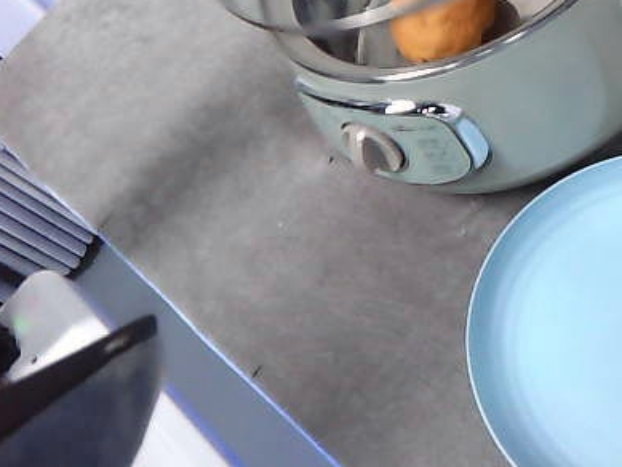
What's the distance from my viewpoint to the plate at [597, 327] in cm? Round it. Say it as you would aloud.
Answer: thirty-nine centimetres
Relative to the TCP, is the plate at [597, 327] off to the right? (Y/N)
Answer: Y
